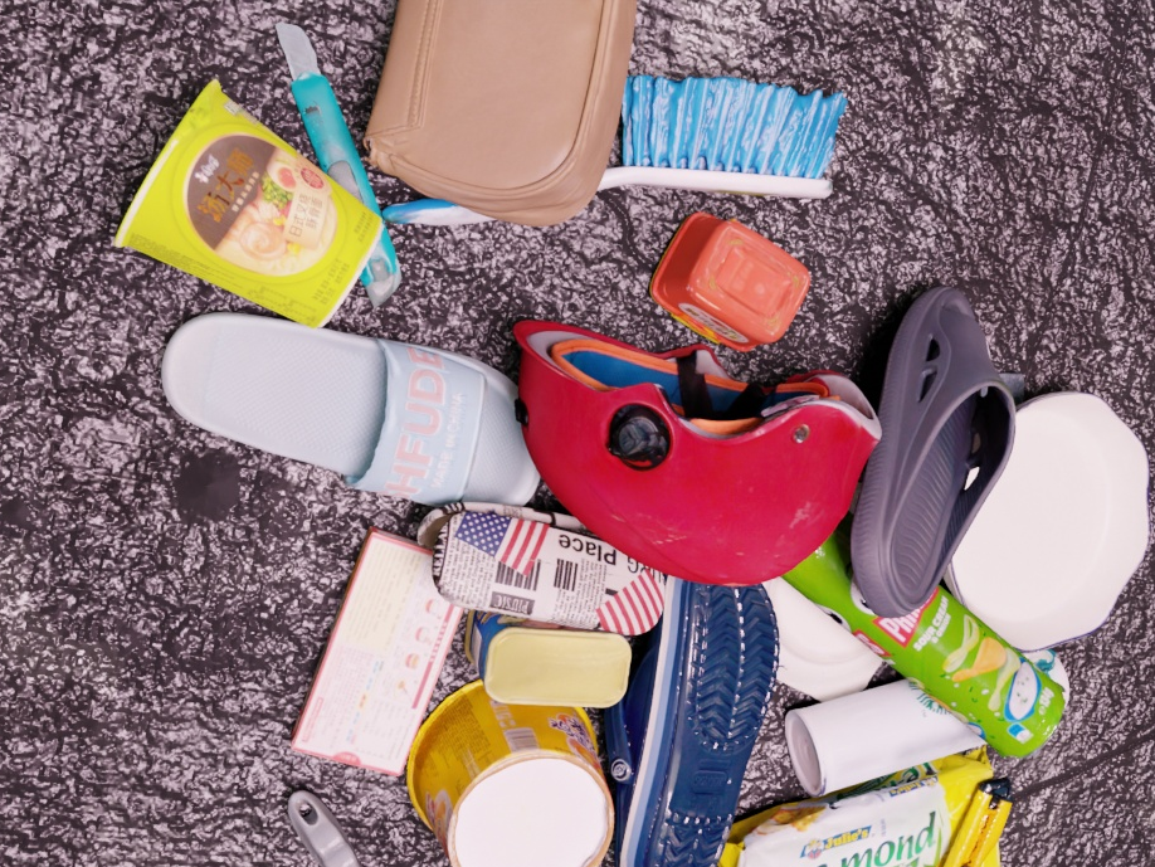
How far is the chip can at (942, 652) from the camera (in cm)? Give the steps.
Opposite edges: (820, 545), (1052, 732)
Actual size across the view ≈ 21.3 cm
Size in the image = √((1052 - 820)² + (732 - 545)²) = 298 px
Focal length ≈ 1150 px
Depth = focal length × actual size / size in the image = 1150 × 21.3 / 298 = 82.2 cm
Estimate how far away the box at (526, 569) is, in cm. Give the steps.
Opposite edges: (419, 542), (663, 589)
Actual size across the view ≈ 16.4 cm
Size in the image = √((663 - 419)² + (589 - 542)²) = 248 px
Depth = focal length × actual size / size in the image = 1150 × 16.4 / 248 = 76.0 cm
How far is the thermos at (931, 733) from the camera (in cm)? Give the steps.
Opposite edges: (788, 754), (1067, 677)
Actual size across the view ≈ 22.6 cm
Size in the image = √((1067 - 788)² + (754 - 677)²) = 289 px
Depth = focal length × actual size / size in the image = 1150 × 22.6 / 289 = 89.9 cm
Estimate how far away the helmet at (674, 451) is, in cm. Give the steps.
Opposite edges: (518, 370), (875, 447)
Actual size across the view ≈ 23.4 cm
Size in the image = √((875 - 518)² + (447 - 370)²) = 365 px
Depth = focal length × actual size / size in the image = 1150 × 23.4 / 365 = 73.7 cm
